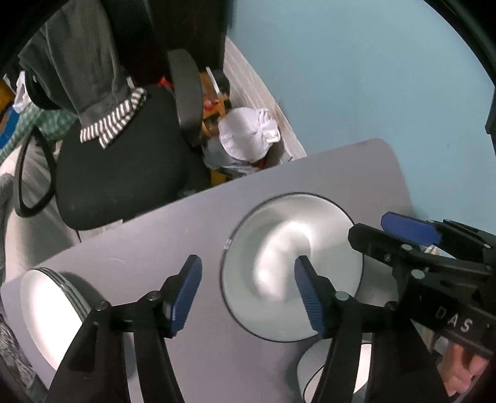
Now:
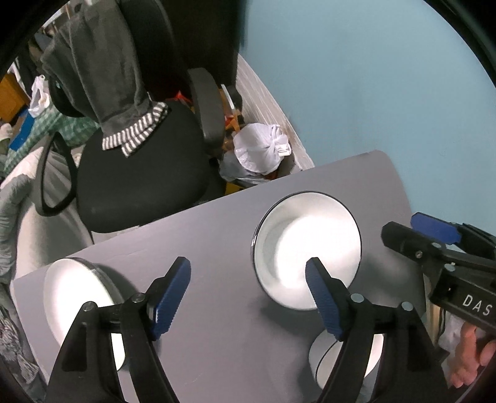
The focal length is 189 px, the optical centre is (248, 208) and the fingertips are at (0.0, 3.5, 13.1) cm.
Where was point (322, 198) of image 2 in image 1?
[315, 198]
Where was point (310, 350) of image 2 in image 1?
[299, 365]
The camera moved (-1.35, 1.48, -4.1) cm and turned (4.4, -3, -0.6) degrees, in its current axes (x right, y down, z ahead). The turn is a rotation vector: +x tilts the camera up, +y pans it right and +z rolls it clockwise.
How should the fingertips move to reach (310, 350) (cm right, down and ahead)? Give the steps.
Same point in image 1: (299, 365)
Lens distortion: too large to triangulate
Depth by eye: about 20.6 cm
Right of the camera: about 9.1 cm
Down from the camera: about 20.4 cm
From the fingertips = (right, down, depth) - fingertips = (9.1, 20.4, 20.6) - (0.0, 3.5, 13.1) = (9.1, 16.9, 7.5) cm
Between the fingers? no
